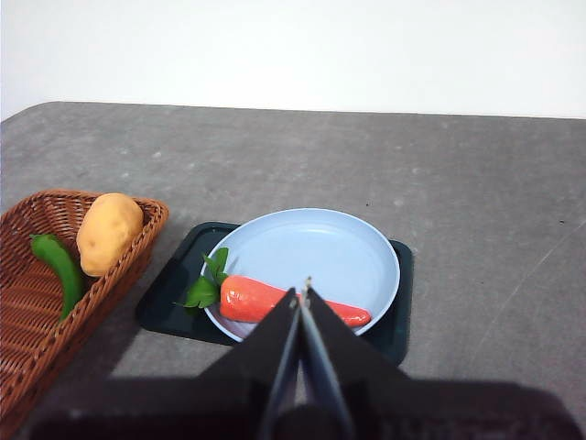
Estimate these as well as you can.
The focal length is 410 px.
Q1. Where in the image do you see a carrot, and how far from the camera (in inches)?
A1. (252, 299), 15 inches

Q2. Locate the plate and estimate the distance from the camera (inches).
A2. (320, 248), 18 inches

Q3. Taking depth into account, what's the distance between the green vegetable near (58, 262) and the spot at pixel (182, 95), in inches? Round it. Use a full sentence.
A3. The straight-line distance between the green vegetable near (58, 262) and the spot at pixel (182, 95) is 20 inches.

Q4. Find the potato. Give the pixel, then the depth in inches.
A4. (108, 230), 16 inches

